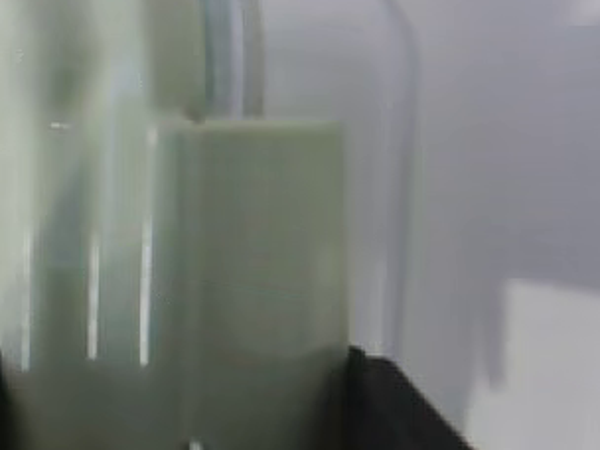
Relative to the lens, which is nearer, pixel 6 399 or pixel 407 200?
pixel 6 399

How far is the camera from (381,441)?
96 mm

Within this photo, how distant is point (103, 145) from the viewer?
0.308 ft

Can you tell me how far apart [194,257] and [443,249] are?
6.7cm

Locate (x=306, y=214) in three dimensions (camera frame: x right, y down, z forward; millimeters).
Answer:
(1, -1, 97)

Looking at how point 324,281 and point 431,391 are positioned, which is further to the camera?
point 431,391

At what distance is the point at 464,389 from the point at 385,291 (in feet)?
0.062

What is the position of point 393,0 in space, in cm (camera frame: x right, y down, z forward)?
(1.4, -3.4, 14.9)

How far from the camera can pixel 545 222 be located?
0.451 ft

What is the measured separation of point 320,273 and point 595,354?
0.174 feet

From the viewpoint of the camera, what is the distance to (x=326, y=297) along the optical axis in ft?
0.329

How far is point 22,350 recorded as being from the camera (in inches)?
3.95

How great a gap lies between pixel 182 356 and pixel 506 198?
66mm

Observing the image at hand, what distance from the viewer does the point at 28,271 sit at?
99 millimetres

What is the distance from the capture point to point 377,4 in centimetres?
15.1

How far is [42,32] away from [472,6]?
0.067 m

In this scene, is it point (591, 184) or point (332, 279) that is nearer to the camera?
point (332, 279)

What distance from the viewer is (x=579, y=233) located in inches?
5.29

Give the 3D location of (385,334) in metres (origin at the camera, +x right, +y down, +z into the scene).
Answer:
(0.014, 0.018, 0.159)

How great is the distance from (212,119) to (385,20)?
0.214 feet

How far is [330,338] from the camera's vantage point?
0.102m
